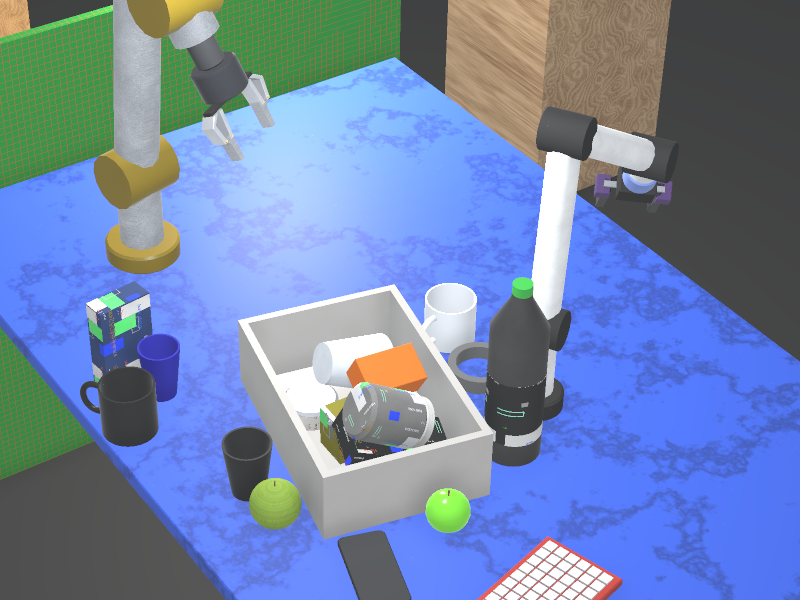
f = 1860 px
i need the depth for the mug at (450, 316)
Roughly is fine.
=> 3.0 metres
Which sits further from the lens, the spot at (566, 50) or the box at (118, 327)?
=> The spot at (566, 50)
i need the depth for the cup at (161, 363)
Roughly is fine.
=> 2.8 metres
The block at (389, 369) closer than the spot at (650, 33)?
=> Yep
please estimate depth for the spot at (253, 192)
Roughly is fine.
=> 3.4 metres
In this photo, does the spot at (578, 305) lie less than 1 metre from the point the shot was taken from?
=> Nope
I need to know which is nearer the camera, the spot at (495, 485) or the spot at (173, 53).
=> The spot at (495, 485)
